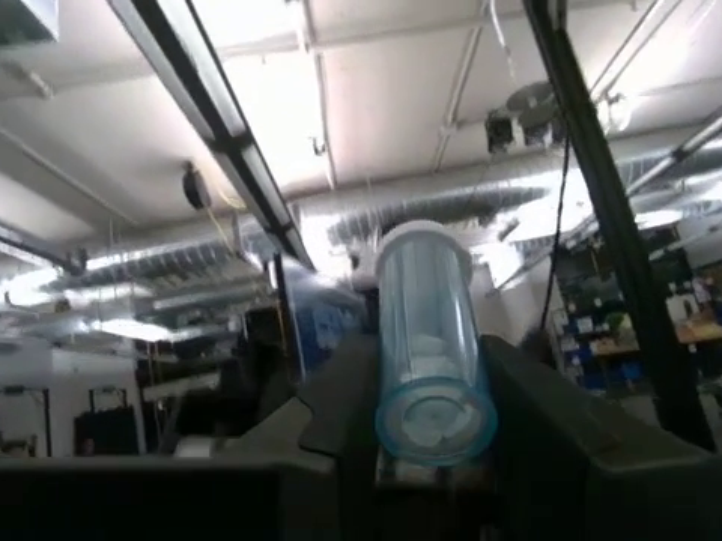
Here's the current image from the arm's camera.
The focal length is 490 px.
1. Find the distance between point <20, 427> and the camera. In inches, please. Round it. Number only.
173
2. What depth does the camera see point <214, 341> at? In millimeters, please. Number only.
5695
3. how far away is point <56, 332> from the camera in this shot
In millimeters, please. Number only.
5138
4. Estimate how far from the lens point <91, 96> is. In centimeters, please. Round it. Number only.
304
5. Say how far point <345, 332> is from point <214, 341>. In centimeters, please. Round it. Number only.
468
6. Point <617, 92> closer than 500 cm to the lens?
Yes
